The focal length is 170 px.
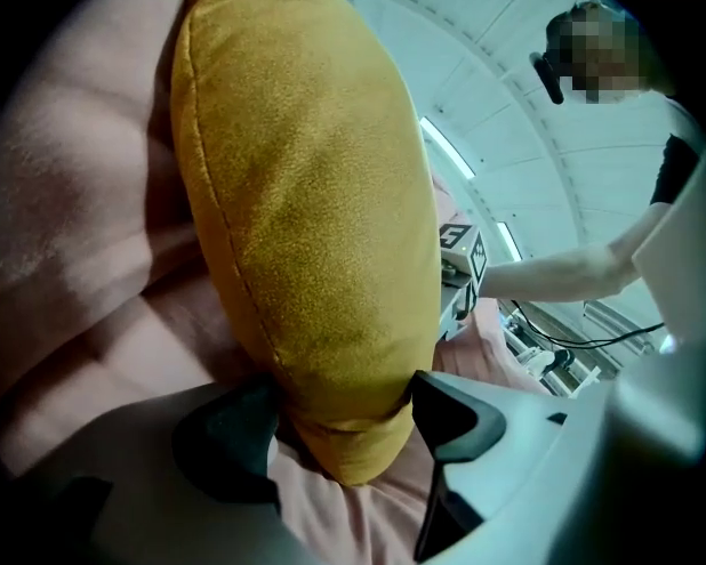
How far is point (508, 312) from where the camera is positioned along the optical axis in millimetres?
3603

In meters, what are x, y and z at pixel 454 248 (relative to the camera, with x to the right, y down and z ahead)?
(0.137, -0.047, 0.215)

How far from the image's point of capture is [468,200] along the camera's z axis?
11.194ft

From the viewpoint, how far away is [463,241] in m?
0.220

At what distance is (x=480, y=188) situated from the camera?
283.1cm

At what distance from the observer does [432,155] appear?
3220 millimetres

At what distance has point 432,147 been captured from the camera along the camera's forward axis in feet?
8.945

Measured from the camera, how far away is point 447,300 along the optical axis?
185 millimetres

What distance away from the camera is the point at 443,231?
0.256 meters

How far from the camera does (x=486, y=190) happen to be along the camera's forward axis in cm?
270.3
